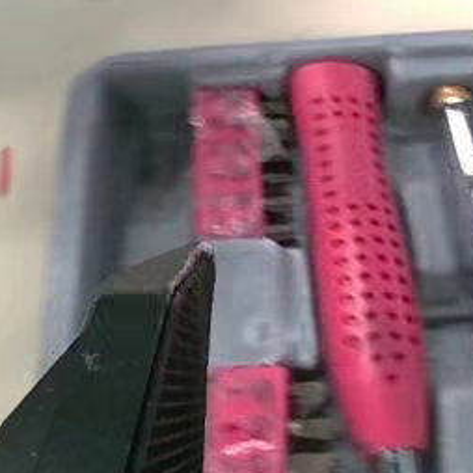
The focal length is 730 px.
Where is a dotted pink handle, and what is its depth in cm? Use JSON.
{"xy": [369, 308], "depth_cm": 15.6}
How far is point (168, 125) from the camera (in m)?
0.195
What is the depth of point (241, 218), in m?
0.173
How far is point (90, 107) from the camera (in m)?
0.189
